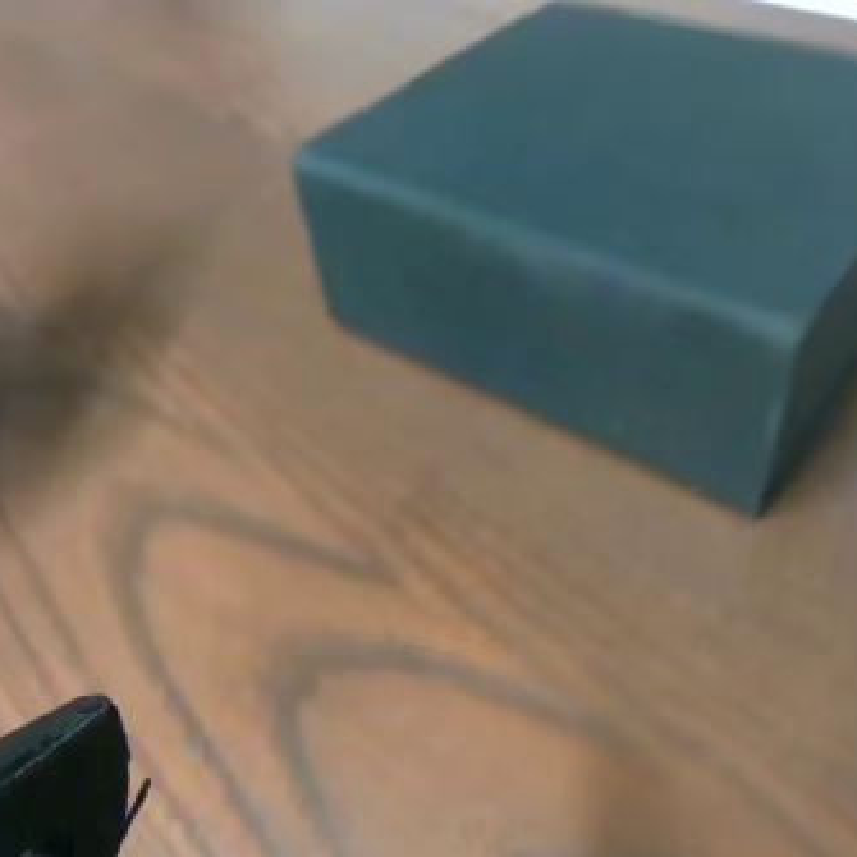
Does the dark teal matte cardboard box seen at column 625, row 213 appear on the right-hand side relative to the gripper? yes
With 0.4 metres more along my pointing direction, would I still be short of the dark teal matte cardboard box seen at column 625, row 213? no
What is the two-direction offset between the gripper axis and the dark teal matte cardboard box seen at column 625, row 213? 0.032 metres right / 0.032 metres up
